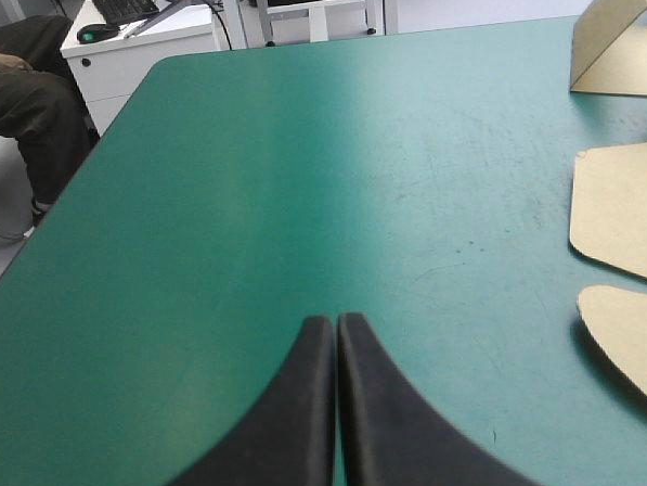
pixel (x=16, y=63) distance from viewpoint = 144.2 centimeters
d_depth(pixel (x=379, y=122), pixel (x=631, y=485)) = 26.2 centimeters
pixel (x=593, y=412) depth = 27.0 centimeters
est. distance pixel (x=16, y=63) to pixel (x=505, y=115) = 142.7 centimeters
